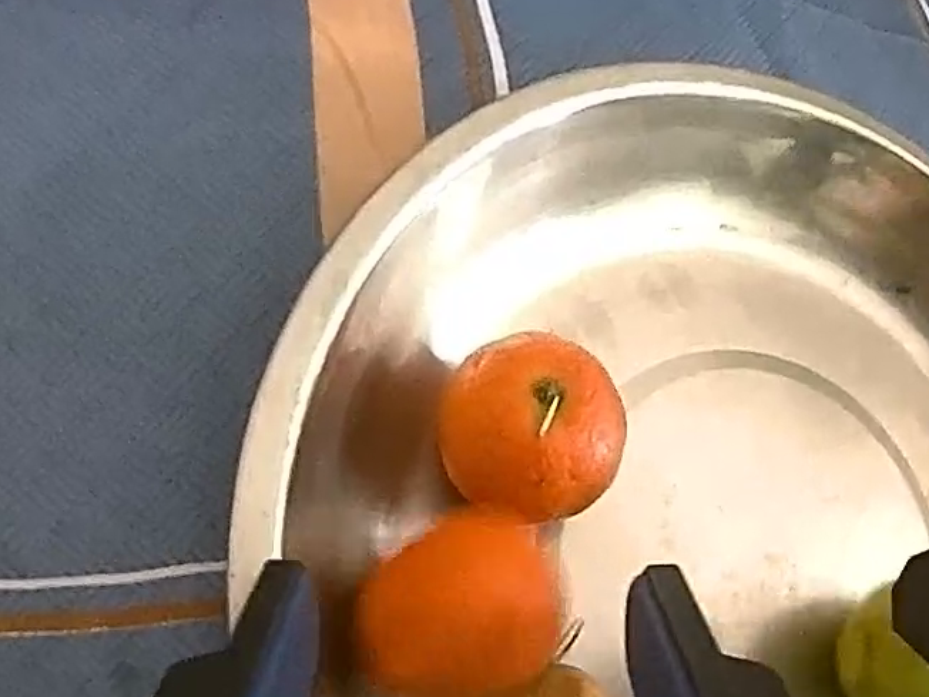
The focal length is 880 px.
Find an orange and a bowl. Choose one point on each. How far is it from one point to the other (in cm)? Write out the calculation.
Orange: at (530, 414), depth ≈ 15.2 cm
Bowl: at (847, 374), depth ≈ 20.8 cm
Difference across the image ≈ 8.7 cm
Depth difference = 20.8 − 15.2 = 5.6 cm
Straight-line distance = √(difference across the image² + depth difference²) = √(8.7² + 5.6²) = 10.3 cm
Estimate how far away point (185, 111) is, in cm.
18.2
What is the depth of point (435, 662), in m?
0.133
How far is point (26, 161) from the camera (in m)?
0.169
